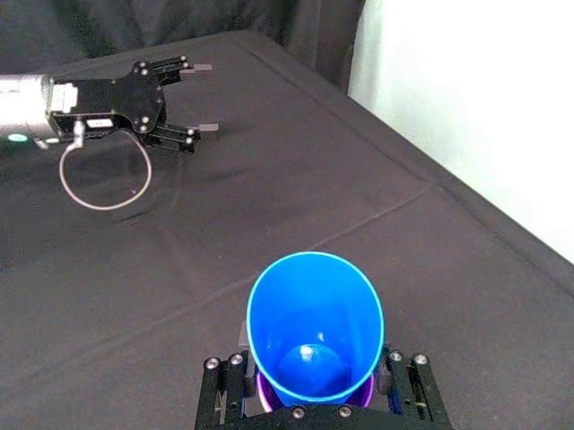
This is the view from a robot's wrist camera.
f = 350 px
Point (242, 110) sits 547mm from the camera.
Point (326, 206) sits 409mm from the camera.
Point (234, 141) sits 493mm from the camera.
